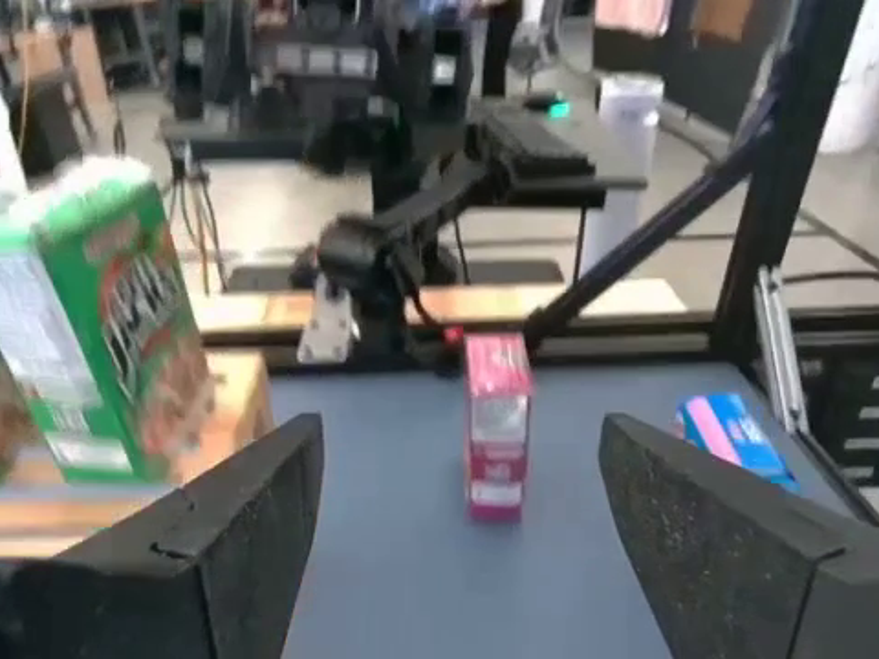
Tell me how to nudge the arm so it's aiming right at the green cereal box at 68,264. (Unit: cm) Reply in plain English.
Move 12.8 cm left and 0.9 cm up.

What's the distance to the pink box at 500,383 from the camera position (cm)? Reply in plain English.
Maybe 38.6 cm.

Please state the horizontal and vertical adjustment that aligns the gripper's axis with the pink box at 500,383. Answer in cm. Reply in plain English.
Move 4.8 cm right and 10.6 cm down.

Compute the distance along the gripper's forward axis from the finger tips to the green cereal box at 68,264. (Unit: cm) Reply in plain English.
About 10.2 cm, forward only.

